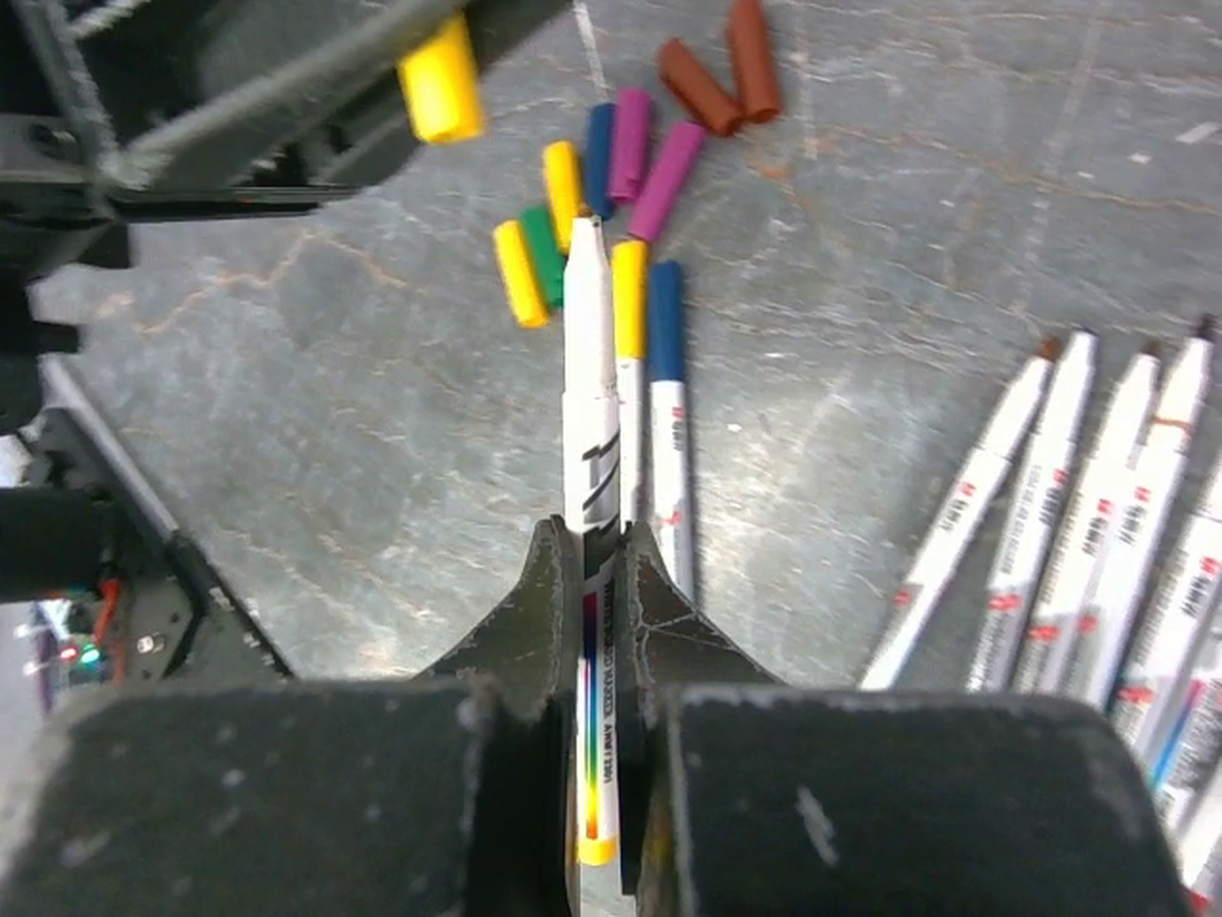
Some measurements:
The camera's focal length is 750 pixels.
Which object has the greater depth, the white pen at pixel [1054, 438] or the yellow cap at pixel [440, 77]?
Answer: The white pen, it's more distant.
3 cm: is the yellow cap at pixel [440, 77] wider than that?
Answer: no
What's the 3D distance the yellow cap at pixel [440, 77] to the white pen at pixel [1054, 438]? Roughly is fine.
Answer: About 7 in, straight-line.
